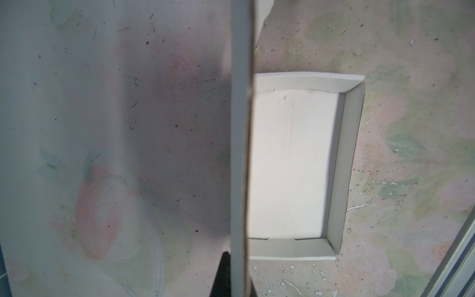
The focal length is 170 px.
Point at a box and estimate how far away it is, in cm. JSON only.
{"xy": [305, 106], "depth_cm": 20.3}
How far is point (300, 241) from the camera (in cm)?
23.9
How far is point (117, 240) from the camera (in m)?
0.279
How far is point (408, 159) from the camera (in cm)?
20.9
